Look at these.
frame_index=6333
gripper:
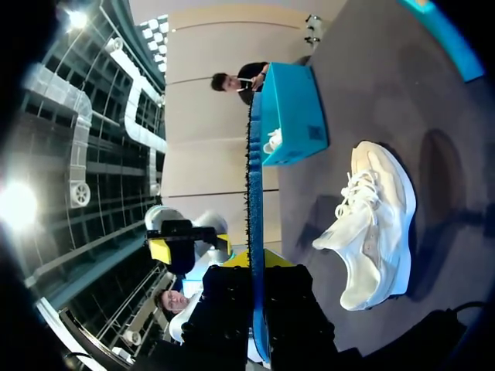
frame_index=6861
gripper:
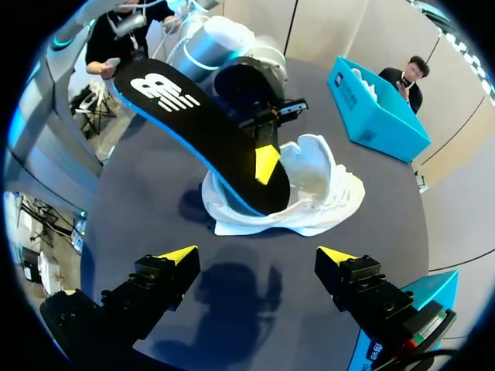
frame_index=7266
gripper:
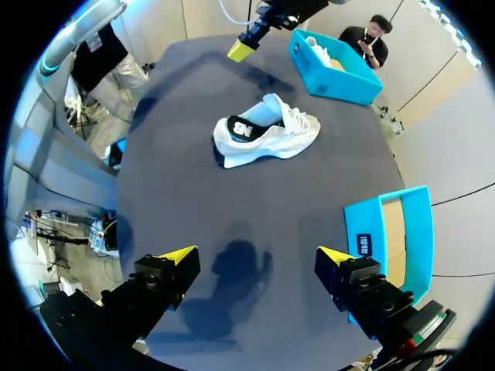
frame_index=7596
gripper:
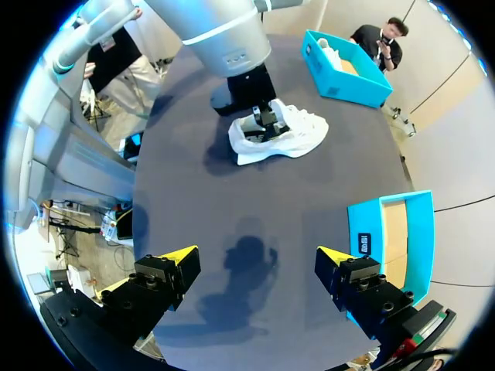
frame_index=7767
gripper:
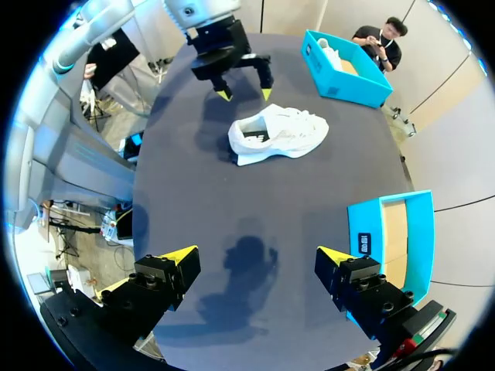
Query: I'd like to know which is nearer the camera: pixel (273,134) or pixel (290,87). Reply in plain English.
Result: Pixel (273,134) is closer to the camera.
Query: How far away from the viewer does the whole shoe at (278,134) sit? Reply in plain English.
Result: It's roughly 34.1 centimeters from the lens.
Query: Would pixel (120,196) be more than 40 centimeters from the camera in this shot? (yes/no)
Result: Yes
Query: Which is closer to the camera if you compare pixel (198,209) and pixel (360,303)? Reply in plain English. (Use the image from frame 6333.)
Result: Pixel (360,303) is closer.
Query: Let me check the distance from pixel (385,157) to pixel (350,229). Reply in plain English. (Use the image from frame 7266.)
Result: About 34.7 centimeters apart.
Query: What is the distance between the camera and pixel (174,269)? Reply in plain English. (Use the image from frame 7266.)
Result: 6.7 centimeters or so.
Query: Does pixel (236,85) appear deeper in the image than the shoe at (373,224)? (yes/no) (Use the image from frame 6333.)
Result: Yes
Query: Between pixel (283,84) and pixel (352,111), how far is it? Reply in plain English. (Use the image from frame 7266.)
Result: Around 28.7 centimeters.
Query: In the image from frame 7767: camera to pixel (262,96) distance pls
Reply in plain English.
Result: About 48.9 centimeters from the camera.
